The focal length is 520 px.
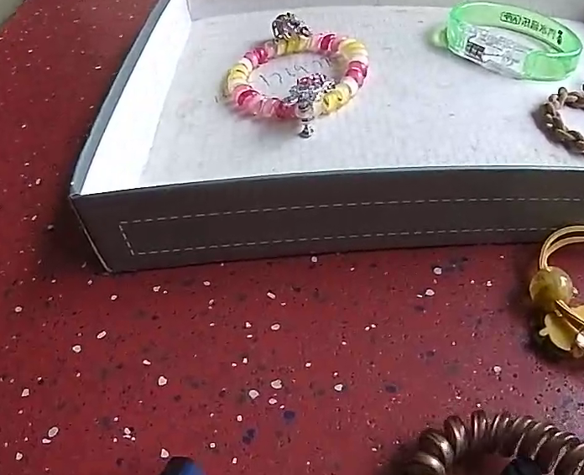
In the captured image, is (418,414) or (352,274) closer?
(418,414)

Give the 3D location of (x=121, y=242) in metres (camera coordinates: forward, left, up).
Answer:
(0.156, 0.053, 0.000)

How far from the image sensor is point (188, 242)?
15.8 cm

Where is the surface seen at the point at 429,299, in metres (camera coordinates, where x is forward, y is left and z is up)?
(0.152, -0.041, -0.018)

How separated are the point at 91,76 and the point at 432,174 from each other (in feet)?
0.73

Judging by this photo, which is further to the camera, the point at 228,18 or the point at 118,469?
the point at 228,18

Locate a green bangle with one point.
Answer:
(513, 39)

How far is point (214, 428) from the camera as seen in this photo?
0.426ft

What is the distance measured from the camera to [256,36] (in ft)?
0.91

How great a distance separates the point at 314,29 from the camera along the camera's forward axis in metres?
0.28

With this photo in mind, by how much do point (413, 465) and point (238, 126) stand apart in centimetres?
15.2

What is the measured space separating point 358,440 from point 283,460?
0.02 m

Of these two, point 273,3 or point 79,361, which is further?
point 273,3

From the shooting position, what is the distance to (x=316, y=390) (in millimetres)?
135

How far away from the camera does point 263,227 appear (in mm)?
155

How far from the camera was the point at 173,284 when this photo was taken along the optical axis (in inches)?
6.45

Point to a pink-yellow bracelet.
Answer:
(299, 74)

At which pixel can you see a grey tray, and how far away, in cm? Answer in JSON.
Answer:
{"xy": [429, 227], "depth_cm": 15.6}

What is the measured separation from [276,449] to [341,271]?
2.37 inches
